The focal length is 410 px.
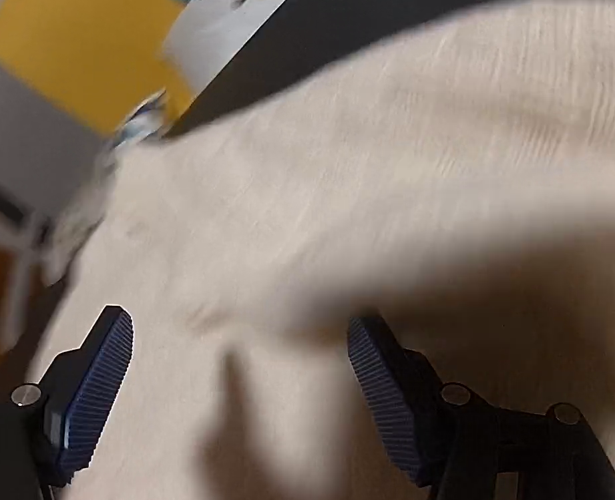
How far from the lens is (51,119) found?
2.944 feet

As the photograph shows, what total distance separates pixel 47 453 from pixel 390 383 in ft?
0.234

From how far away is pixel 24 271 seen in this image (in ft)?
3.040

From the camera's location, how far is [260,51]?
33.7cm

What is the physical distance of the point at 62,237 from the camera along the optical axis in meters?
0.875

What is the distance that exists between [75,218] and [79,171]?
0.808 feet

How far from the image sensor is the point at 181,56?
0.747 metres

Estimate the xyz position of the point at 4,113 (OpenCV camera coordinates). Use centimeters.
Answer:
(-82.8, -36.7, 86.3)

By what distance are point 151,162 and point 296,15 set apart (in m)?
0.177

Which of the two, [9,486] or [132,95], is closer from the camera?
[9,486]

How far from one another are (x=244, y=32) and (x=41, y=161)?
738 millimetres

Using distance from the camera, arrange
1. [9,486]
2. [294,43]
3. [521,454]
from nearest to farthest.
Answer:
[9,486], [521,454], [294,43]

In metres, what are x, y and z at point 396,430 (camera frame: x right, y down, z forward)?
(0.020, 0.038, 0.081)

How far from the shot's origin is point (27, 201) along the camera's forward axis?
1048mm

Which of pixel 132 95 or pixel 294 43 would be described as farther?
pixel 132 95

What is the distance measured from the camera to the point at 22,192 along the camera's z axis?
1.025m

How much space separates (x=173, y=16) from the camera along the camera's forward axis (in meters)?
0.814

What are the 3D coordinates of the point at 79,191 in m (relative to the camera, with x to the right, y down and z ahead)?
(-0.558, -0.138, 0.896)

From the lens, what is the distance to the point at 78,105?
2.920ft

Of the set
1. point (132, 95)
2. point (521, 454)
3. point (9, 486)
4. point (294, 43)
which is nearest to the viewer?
point (9, 486)

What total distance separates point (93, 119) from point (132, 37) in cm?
24.3

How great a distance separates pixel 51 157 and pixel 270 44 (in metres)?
0.939
